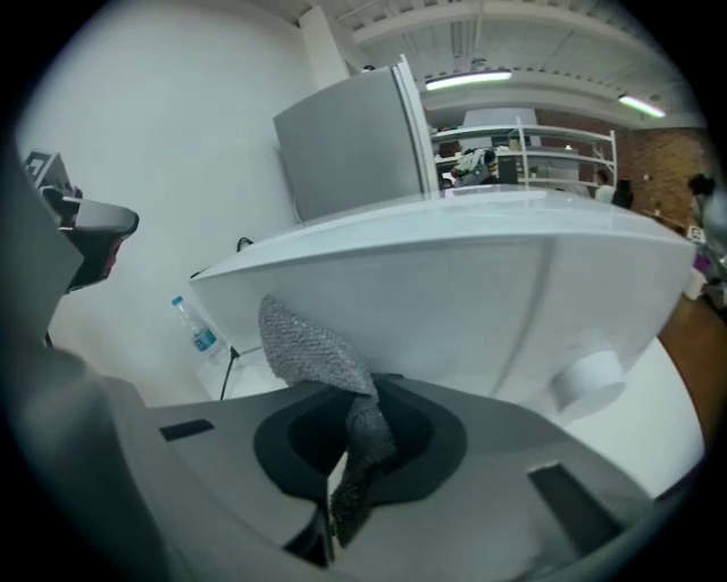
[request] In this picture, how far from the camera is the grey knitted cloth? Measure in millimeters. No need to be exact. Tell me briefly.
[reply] 91 millimetres.
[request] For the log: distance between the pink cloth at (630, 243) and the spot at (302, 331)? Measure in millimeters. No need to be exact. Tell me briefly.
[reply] I can't see the pink cloth here.
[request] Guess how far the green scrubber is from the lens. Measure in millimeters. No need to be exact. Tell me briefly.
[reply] I don't see the green scrubber anywhere in the frame.
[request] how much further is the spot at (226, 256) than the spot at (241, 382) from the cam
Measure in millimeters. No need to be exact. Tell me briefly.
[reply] The spot at (226, 256) sits 184 millimetres further back.
